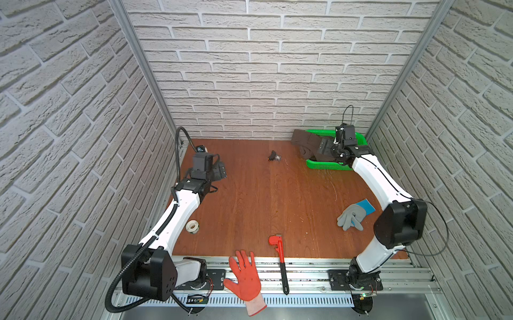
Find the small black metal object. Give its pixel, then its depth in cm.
(273, 156), 114.7 cm
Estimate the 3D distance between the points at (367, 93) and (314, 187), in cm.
57.5
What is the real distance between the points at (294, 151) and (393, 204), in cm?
78.1
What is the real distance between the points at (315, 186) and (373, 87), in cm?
59.7
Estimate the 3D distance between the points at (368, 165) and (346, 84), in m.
0.595
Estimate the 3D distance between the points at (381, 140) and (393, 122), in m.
0.129
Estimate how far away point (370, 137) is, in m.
1.220
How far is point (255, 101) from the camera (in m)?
1.061
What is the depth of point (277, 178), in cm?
106.9
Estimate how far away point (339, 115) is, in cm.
113.2
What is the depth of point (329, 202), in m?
0.987
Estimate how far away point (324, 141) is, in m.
0.824
